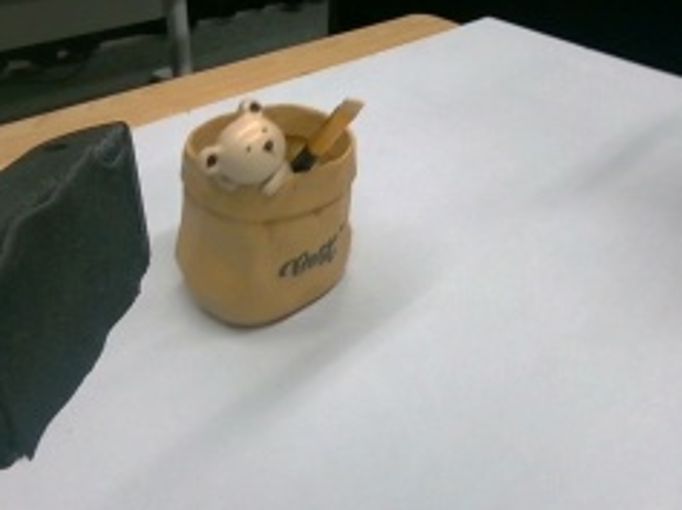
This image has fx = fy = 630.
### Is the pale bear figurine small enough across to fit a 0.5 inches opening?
no

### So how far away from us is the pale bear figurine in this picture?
Close to 9.3 inches.

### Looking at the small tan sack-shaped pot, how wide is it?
Probably around 2.9 inches.

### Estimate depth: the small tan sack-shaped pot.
It's roughly 10.2 inches from the lens.

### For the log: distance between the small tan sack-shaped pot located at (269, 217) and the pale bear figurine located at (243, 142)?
Roughly 1.5 inches.

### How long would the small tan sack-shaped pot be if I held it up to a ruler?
Around 4.2 inches long.

